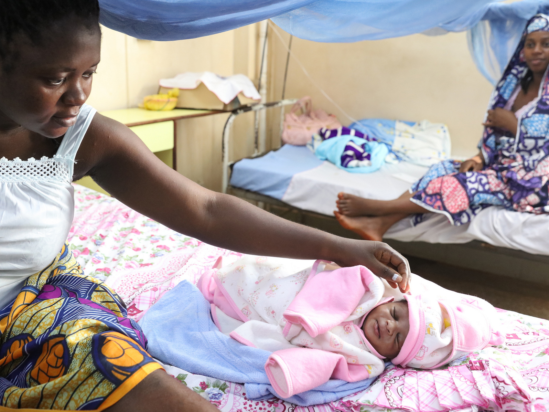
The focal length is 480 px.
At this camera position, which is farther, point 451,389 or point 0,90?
point 451,389

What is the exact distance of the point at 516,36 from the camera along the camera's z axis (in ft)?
10.1

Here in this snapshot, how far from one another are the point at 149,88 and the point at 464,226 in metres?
2.37

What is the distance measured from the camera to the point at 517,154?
2658 mm

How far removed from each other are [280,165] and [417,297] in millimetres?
2139

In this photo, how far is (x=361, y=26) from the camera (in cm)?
171

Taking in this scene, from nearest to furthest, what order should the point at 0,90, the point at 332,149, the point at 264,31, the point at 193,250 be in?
the point at 0,90 < the point at 193,250 < the point at 332,149 < the point at 264,31

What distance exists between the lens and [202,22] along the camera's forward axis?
4.12 ft

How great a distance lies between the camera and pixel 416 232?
2.69 m

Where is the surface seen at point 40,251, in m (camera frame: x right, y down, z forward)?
(-0.45, 0.09, 0.89)

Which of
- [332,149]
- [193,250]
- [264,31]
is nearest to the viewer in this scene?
[193,250]

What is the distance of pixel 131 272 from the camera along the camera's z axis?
4.96ft

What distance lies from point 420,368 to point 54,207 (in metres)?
0.89

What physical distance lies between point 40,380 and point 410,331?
0.77 m

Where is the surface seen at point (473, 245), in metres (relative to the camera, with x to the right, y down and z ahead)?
(1.03, 0.21, 2.55)

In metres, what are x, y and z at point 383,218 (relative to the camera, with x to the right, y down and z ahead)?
(0.61, 0.07, 2.71)

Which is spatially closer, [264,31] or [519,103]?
[519,103]

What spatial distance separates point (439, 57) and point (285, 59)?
4.57 ft

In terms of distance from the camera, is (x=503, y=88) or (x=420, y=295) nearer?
(x=420, y=295)

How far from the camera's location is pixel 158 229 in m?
1.87

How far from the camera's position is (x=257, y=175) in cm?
315

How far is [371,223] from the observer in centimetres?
271

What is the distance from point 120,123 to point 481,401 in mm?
965
